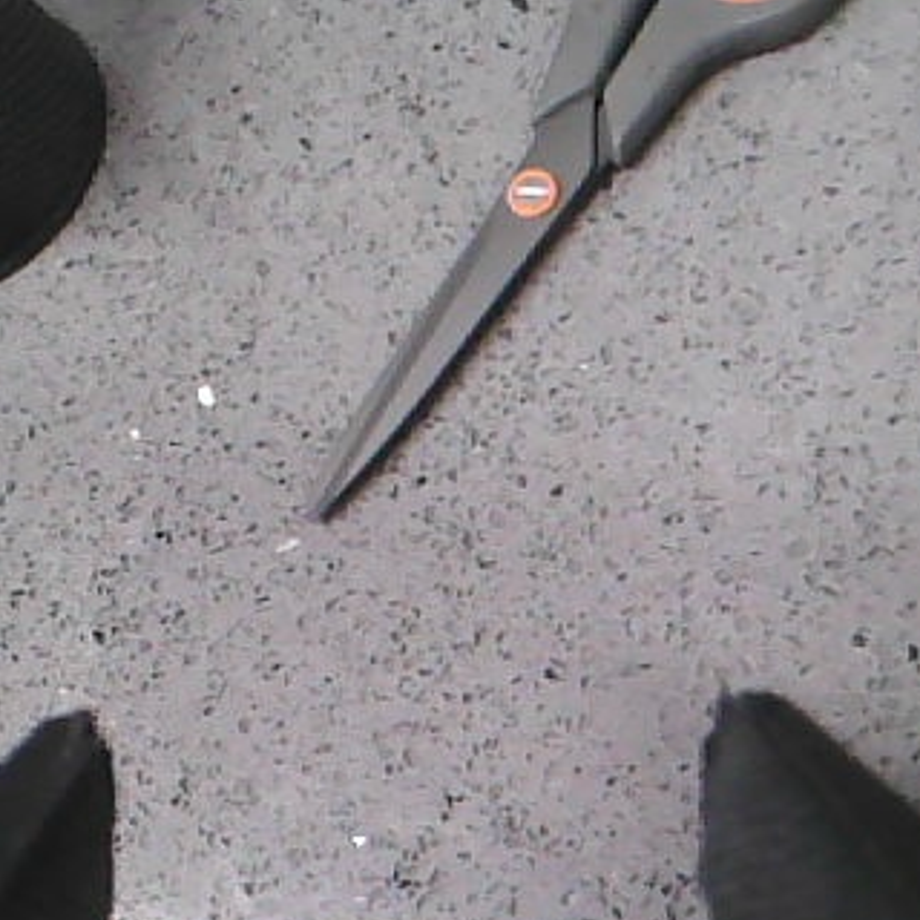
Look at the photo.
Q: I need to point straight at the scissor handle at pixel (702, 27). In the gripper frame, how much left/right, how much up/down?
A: 5.9 cm right and 4.6 cm up
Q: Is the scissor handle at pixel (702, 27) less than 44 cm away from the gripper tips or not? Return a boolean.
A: True
